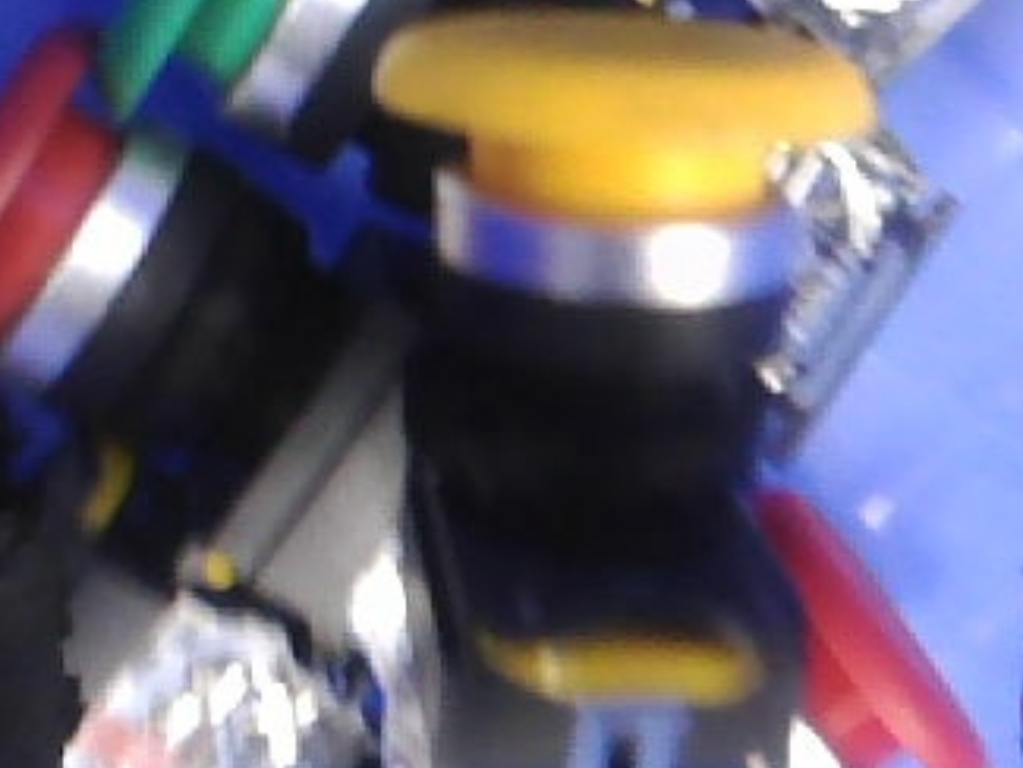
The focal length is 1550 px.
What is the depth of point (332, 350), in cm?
14.9
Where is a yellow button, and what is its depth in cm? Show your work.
Location: (593, 111)
Opposite edges: (387, 109), (871, 127)
Size in the image = √((871 − 387)² + (127 − 109)²) = 484 px
Real size ≈ 3.6 cm
Distance = focal length × real size ÷ size in the image = 1550 × 3.6 ÷ 484 = 11.5 cm
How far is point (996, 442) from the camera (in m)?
0.188
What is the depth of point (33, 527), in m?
0.104
